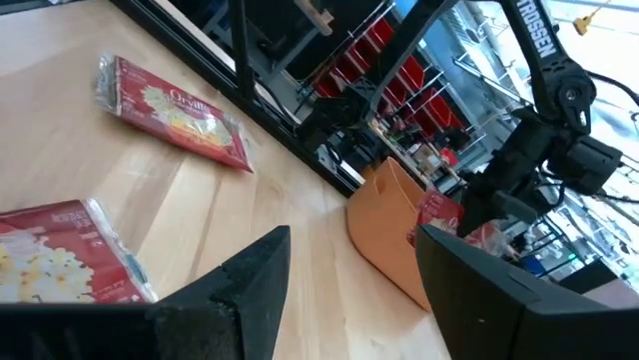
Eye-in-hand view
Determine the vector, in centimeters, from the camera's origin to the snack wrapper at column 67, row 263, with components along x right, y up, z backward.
-13.8, -4.4, -17.3
